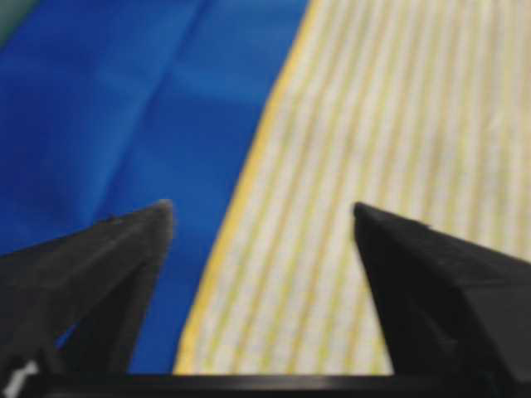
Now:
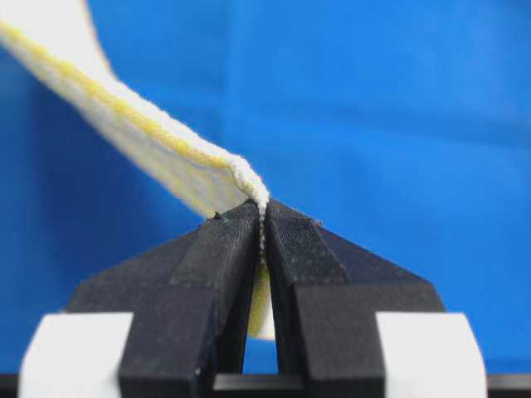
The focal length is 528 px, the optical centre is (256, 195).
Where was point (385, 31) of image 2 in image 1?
out of view
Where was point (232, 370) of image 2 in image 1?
on the gripper
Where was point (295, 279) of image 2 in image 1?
on the gripper
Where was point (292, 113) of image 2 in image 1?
out of view
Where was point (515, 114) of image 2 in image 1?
out of view
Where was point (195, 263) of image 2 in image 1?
on the gripper
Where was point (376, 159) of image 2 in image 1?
out of view
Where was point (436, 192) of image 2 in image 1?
out of view
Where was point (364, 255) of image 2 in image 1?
on the gripper
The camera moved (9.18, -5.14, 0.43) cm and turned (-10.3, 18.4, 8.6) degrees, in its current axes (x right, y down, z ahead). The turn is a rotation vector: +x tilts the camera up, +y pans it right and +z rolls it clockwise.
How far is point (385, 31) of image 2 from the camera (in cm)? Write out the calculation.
In image 1: out of view, so can't triangulate
Depth by eye ≈ 40.2 cm
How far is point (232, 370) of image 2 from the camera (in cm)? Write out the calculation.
In image 1: it moves with the camera, so can't triangulate
Depth by eye ≈ 12.0 cm
